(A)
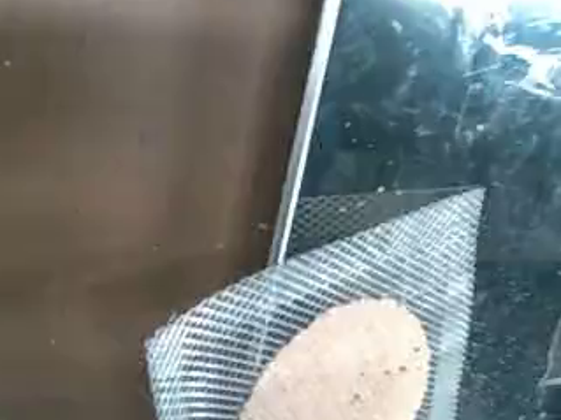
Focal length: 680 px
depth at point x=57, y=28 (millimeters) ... 150
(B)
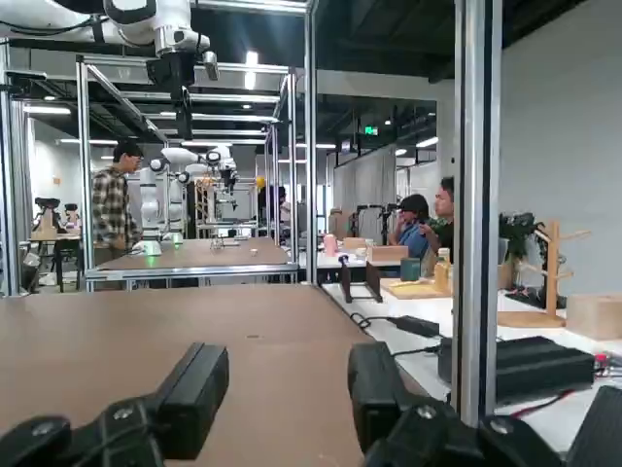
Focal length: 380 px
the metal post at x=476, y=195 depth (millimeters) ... 455
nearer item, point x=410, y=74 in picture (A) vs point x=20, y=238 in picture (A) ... point x=20, y=238 in picture (A)
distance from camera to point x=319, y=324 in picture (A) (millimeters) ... 202
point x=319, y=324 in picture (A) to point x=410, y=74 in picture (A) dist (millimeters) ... 75
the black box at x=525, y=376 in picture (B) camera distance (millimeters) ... 608
